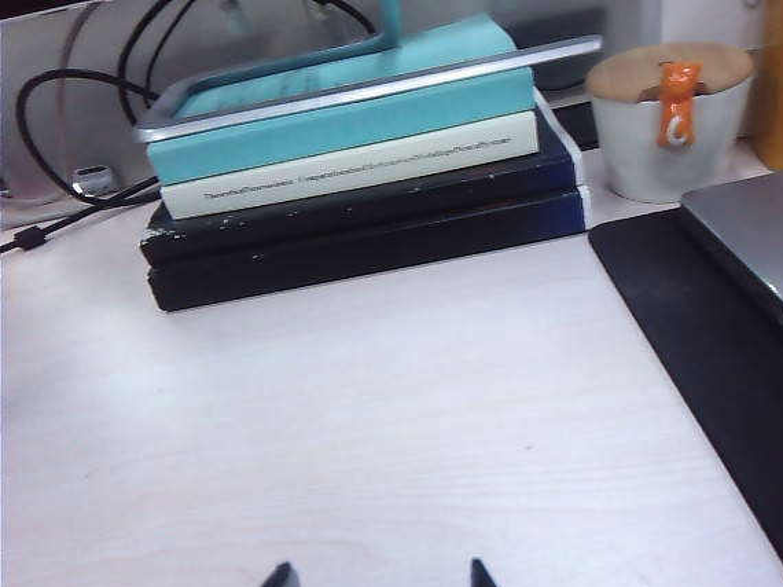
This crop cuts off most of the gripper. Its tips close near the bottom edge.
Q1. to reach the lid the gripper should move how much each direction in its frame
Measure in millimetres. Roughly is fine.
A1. Right: 116 mm; up: 9 mm; forward: 367 mm

